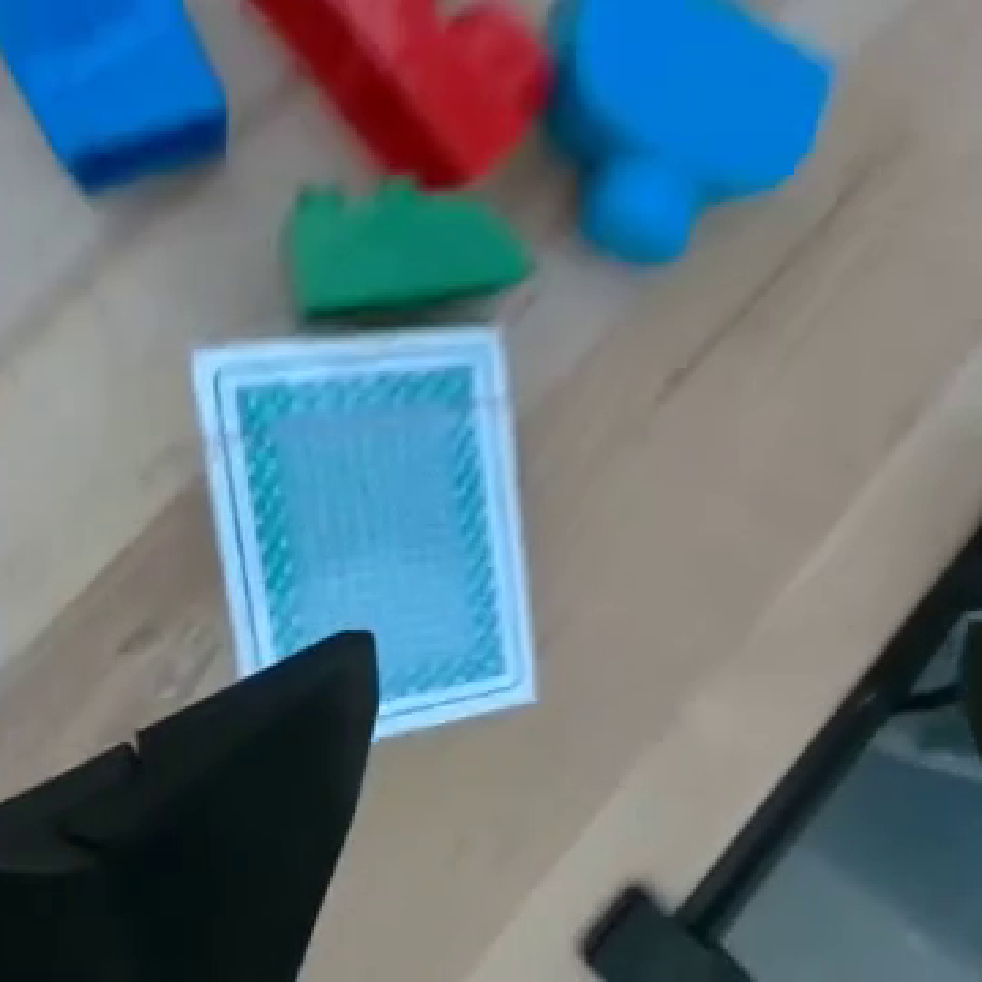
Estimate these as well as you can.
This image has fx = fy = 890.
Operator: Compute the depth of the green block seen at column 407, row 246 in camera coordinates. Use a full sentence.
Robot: Seen from the camera, the green block seen at column 407, row 246 lies at a depth of 17.5 cm.
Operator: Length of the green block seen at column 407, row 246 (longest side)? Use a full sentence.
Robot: The real-world length of the green block seen at column 407, row 246 comes to approximately 4.4 cm.
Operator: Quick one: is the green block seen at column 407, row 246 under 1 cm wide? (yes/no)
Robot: No.
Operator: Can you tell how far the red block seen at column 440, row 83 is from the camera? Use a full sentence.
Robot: As far as I can tell, the red block seen at column 440, row 83 is 17.4 cm from the camera.
